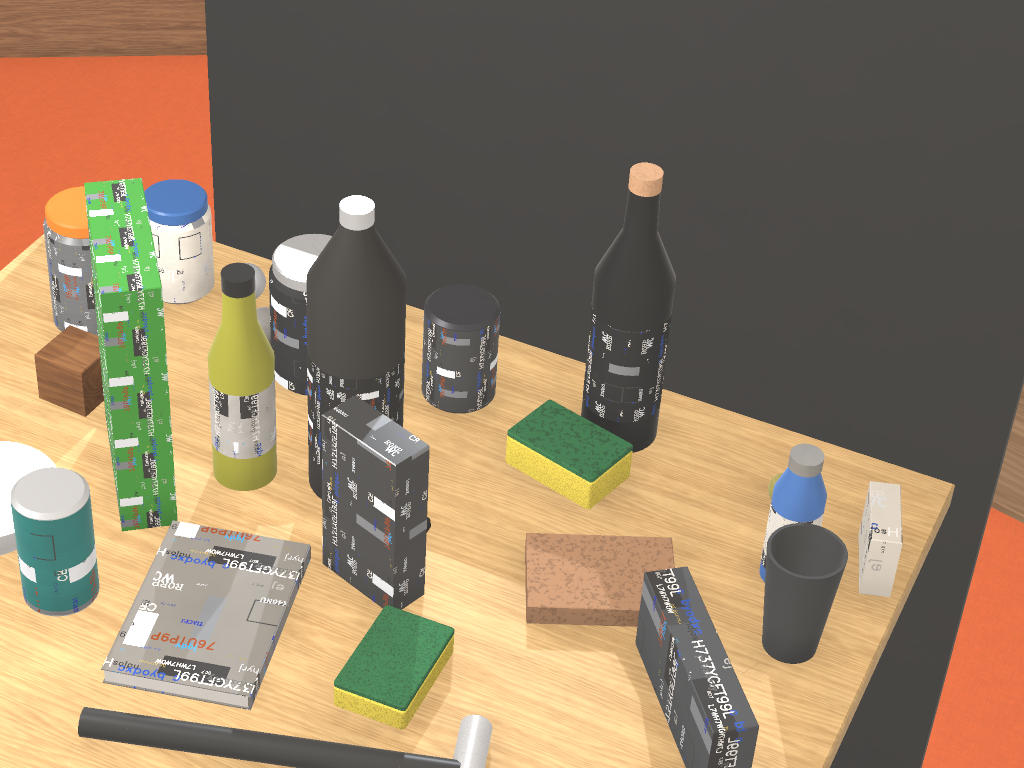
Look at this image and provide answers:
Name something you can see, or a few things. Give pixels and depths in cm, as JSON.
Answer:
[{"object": "bottle", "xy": [242, 388], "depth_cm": 187.1}, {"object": "box", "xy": [132, 352], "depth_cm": 177.3}]

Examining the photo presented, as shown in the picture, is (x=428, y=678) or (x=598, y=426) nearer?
(x=428, y=678)

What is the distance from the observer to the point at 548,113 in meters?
2.32

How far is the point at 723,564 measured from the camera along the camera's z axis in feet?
6.25

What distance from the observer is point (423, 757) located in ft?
5.50

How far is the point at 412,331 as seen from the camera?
215.2cm

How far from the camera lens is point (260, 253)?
2.64 m

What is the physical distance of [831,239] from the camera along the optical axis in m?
2.25

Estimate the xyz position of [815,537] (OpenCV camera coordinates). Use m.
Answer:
(0.261, 0.132, 1.789)

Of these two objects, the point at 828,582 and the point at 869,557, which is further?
the point at 869,557

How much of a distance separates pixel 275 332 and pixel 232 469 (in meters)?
0.16

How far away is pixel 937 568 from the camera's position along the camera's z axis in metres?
2.45

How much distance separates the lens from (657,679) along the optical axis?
69.49 inches

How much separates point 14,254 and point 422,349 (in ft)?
6.14

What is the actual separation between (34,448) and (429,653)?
0.43 meters

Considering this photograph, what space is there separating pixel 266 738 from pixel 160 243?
62.9 centimetres

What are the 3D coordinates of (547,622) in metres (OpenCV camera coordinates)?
(0.031, 0.210, 1.832)
